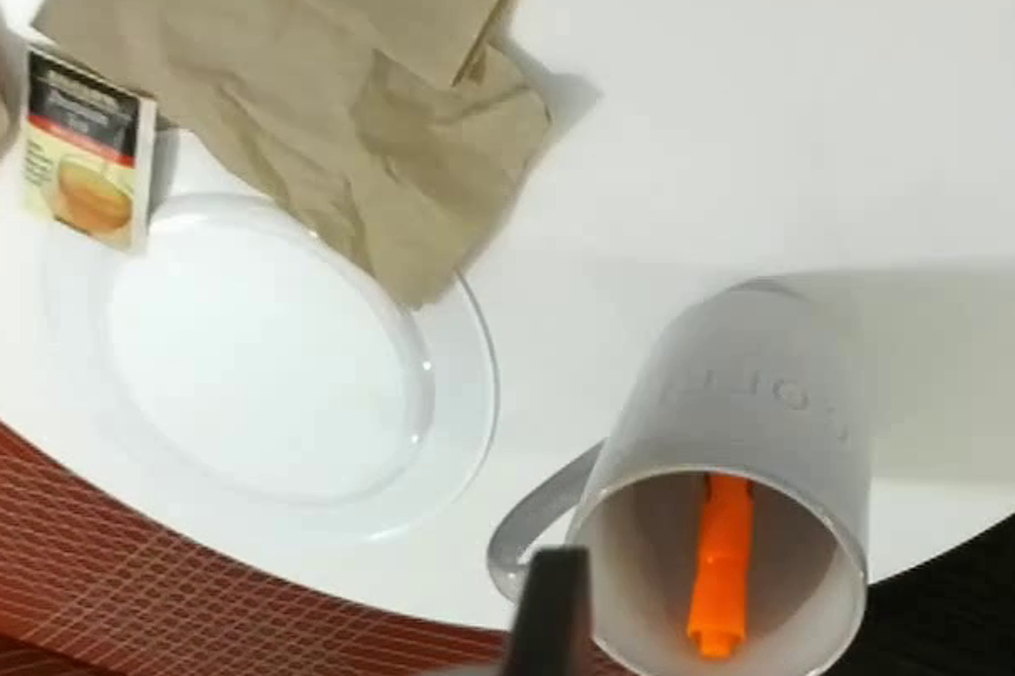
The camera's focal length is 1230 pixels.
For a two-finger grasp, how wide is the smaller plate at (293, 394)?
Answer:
0.184 meters
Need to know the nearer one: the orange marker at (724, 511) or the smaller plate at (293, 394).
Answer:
The orange marker
